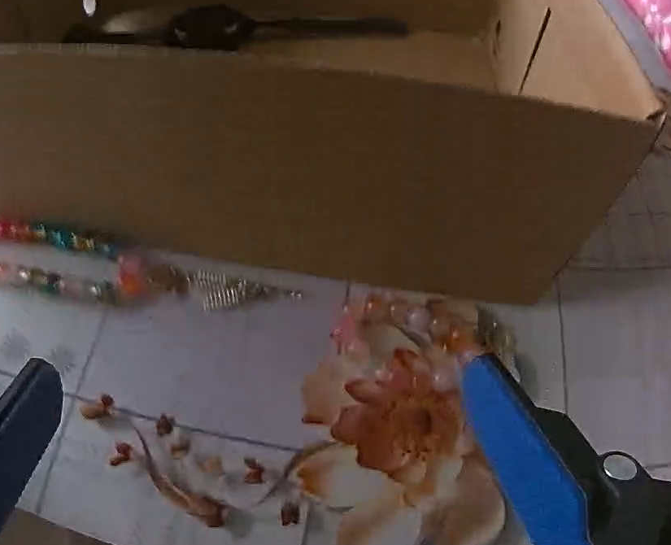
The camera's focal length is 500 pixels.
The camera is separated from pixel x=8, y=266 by 19 cm.
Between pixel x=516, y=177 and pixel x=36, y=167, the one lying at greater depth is pixel x=36, y=167.
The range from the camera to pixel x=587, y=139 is 12 cm.
